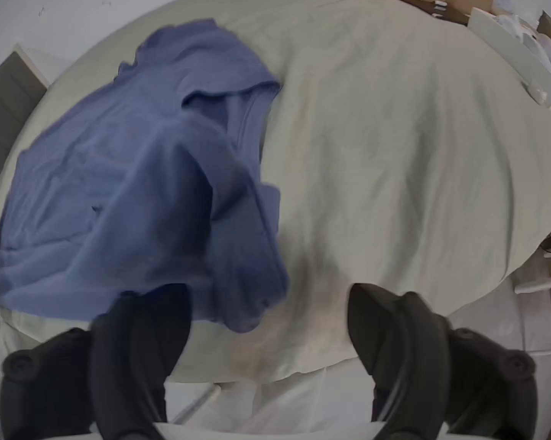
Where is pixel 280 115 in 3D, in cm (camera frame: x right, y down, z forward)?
(0.5, -8.8, 16.8)

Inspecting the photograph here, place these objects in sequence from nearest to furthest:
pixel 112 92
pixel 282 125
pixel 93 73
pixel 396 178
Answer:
pixel 396 178 < pixel 282 125 < pixel 112 92 < pixel 93 73

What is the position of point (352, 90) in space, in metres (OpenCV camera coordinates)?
(0.074, -0.119, 0.171)

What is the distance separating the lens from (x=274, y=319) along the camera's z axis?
124 millimetres

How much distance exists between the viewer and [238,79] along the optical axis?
0.177 metres

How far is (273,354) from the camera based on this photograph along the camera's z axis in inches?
4.67

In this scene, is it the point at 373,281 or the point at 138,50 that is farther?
the point at 138,50

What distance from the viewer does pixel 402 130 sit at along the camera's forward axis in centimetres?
15.1

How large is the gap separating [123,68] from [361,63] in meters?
0.390

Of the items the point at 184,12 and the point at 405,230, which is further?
the point at 184,12

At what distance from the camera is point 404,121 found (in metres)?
0.153

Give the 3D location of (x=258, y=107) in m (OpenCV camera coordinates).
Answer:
(-0.014, -0.098, 0.172)

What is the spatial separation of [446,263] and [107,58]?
765mm

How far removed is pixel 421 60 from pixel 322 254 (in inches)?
10.74

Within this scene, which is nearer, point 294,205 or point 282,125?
point 294,205

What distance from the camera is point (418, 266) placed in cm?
11.8

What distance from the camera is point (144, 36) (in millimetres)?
345

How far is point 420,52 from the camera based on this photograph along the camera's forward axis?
0.188 meters

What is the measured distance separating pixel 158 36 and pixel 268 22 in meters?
0.198

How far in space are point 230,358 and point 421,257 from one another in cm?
13.8

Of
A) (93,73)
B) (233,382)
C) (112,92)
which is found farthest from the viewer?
(93,73)

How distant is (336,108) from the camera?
6.50 inches
